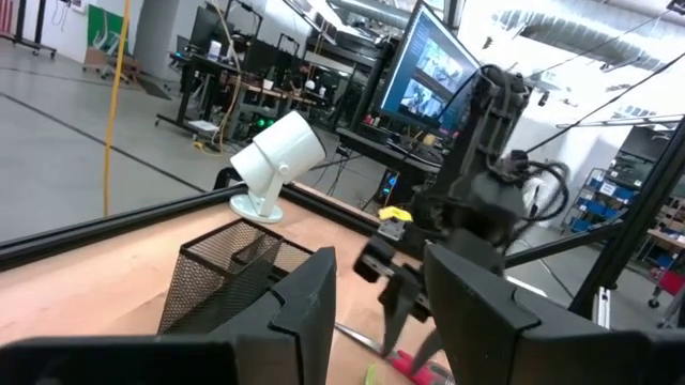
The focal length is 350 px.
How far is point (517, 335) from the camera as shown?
58 mm

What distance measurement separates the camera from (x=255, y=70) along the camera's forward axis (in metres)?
3.73

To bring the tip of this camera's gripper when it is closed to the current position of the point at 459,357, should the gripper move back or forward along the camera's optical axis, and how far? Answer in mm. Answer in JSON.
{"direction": "back", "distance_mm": 29}

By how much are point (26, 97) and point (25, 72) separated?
107.3 centimetres

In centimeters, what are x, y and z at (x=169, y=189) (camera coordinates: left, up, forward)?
(125.1, 4.4, 245.3)

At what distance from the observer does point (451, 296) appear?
8.4cm

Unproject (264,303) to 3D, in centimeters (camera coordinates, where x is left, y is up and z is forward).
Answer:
(1.6, -2.1, 6.9)

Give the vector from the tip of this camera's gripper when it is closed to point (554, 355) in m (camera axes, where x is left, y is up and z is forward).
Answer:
(-0.020, -0.004, -0.061)

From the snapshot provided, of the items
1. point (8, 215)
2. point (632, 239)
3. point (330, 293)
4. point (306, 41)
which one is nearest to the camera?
point (330, 293)

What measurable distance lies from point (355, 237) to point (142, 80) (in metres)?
5.21

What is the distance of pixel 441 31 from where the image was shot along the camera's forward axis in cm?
134.5

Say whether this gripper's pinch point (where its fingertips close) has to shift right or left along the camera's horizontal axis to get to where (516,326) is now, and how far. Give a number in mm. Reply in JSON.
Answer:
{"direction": "right", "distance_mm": 19}

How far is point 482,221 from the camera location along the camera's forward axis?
360 mm

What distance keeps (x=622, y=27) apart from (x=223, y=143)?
13.658 feet

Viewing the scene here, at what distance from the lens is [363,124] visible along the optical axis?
1.46 metres

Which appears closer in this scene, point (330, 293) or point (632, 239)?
point (330, 293)

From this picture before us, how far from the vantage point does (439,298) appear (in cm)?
9.2

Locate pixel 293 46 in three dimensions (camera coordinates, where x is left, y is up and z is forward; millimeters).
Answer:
(651, 1886, 4353)

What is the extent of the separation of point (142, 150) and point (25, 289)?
3065mm

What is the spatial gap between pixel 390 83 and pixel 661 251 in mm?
4728

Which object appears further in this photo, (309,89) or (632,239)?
(309,89)

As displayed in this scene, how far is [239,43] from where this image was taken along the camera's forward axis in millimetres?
3618

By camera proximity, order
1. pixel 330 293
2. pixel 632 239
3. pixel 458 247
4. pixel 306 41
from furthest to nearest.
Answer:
1. pixel 306 41
2. pixel 632 239
3. pixel 458 247
4. pixel 330 293

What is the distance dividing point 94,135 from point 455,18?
3.56 m

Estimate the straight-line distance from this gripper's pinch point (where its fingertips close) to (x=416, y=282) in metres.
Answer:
0.25

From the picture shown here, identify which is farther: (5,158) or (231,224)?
(5,158)

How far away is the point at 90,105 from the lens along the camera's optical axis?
11.459ft
